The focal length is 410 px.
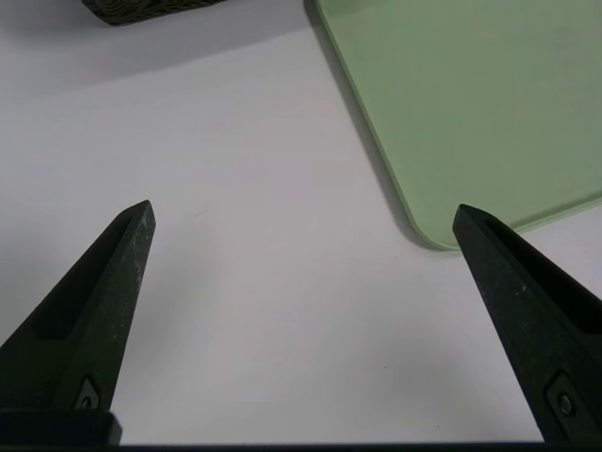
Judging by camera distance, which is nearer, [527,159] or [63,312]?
[63,312]

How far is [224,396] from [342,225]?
5.82 inches

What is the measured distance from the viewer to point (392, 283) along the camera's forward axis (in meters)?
0.304

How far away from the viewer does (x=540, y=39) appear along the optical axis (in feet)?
1.226

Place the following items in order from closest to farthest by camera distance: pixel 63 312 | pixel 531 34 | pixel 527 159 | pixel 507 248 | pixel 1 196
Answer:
1. pixel 63 312
2. pixel 507 248
3. pixel 1 196
4. pixel 527 159
5. pixel 531 34

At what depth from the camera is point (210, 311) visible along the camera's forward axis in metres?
0.283

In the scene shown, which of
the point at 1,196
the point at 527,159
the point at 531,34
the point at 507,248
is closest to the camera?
the point at 507,248

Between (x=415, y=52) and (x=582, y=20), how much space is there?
0.163 m

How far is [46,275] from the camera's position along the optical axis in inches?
10.86

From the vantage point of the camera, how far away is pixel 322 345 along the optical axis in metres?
0.286

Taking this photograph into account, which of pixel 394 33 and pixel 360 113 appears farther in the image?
pixel 394 33

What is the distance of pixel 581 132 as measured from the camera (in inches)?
13.91

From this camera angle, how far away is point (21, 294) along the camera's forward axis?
270mm

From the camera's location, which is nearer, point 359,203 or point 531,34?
point 359,203

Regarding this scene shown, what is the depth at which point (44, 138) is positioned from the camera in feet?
0.989

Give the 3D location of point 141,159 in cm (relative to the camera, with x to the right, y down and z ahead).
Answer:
(-12.4, -5.2, 30.6)

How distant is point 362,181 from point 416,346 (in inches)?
5.05

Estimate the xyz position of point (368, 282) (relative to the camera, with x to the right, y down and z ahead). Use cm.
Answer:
(4.9, 4.1, 30.2)

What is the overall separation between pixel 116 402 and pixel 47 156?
190 mm

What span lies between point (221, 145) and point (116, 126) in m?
0.084

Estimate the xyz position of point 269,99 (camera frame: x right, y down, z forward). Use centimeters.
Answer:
(-2.7, -10.4, 33.2)

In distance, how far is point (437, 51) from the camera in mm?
359

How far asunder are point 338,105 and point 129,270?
0.892 feet
